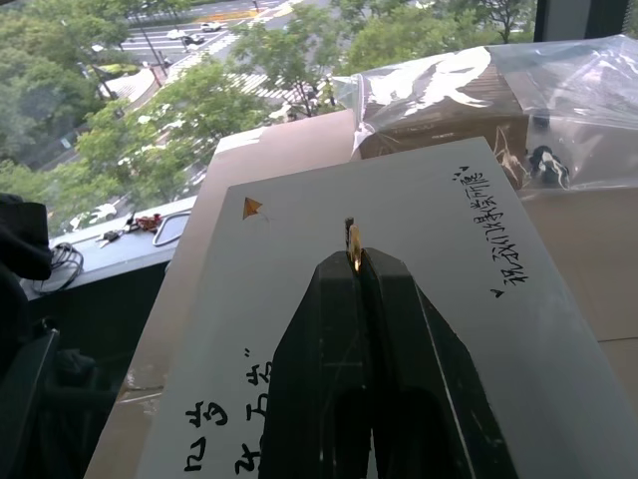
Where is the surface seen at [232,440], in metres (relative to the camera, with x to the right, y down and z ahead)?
(-0.020, 0.048, 0.092)

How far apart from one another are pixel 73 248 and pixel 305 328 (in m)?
1.074

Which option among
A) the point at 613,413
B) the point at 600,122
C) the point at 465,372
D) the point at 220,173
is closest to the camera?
the point at 465,372

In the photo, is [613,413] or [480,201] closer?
[613,413]

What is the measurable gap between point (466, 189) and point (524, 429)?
0.276 ft

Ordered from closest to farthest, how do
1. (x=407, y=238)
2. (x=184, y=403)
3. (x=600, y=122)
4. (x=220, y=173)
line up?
(x=184, y=403) < (x=407, y=238) < (x=600, y=122) < (x=220, y=173)

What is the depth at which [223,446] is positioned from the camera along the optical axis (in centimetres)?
9.2

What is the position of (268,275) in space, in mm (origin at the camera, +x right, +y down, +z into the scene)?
(-17, 12, 131)

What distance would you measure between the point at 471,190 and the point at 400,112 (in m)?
0.222

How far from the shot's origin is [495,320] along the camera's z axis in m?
0.101

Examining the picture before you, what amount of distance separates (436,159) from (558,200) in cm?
18.0

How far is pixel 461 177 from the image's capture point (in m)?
0.147

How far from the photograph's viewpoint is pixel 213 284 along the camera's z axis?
5.26 inches

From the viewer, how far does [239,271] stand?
13.5 centimetres

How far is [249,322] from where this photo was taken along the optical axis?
0.386 ft

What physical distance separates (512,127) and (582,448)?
0.915ft

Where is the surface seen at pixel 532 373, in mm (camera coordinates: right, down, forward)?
(50, 31, 90)

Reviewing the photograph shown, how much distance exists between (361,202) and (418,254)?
0.122 ft

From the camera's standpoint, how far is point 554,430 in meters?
0.081

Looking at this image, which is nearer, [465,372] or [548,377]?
[465,372]

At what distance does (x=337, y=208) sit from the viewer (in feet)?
0.493

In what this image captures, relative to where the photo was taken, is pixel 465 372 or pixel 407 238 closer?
pixel 465 372

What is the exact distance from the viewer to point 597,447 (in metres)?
0.078
